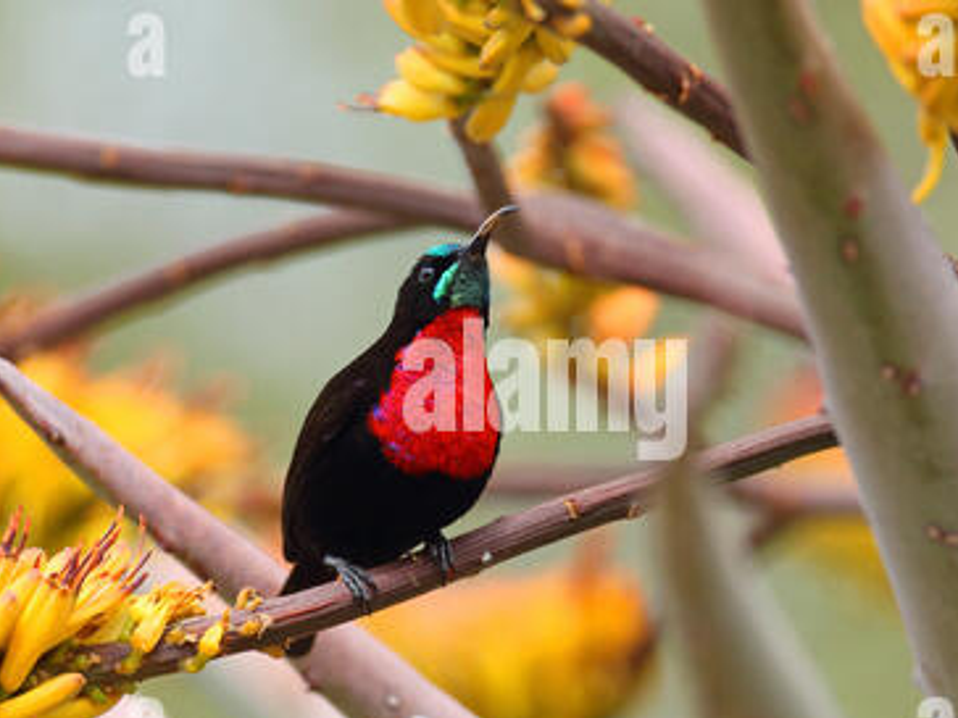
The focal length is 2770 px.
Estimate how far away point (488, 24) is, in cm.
61.5
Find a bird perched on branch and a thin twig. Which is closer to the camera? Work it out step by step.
Bird perched on branch: at (398, 432), depth ≈ 73.5 cm
Thin twig: at (477, 548), depth ≈ 66.4 cm
Depths: 66.4 < 73.5
Closer to the camera: thin twig
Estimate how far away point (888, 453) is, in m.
0.568
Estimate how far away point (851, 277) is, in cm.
55.5
